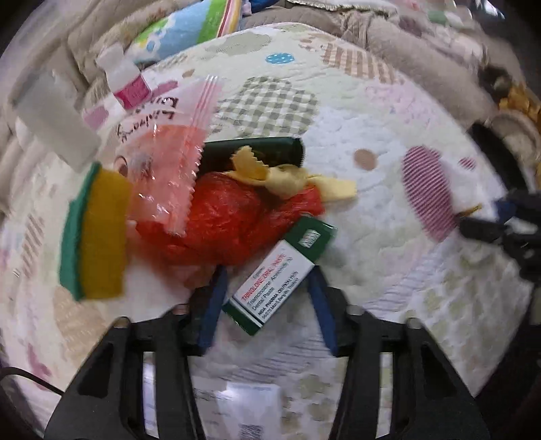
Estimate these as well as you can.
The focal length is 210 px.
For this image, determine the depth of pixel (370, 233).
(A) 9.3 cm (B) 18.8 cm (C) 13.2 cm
C

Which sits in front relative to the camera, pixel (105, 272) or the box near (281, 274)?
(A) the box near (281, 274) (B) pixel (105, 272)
B

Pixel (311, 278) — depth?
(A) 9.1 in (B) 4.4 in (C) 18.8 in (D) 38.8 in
B

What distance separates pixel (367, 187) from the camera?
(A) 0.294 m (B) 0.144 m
B

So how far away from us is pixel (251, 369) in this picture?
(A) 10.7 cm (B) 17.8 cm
A

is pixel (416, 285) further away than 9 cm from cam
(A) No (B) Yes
B

